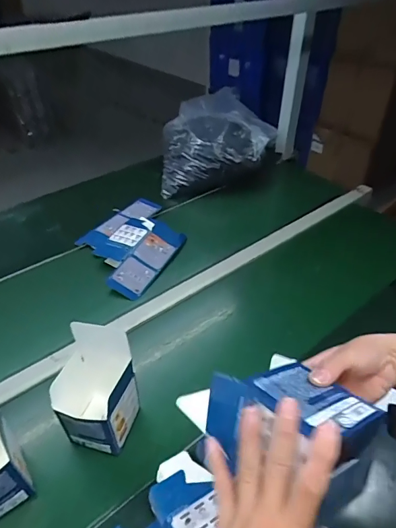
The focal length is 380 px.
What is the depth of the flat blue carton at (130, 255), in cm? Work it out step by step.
Opposite edges: (112, 290), (182, 233)
Real span ≈ 21.9 cm
Span in pixels = sqrt((182 - 112)^2 + (290 - 233)^2) = 90 px
Distance = focal length * real span / span in pixels = 380 * 21.9 / 90 = 92.5 cm
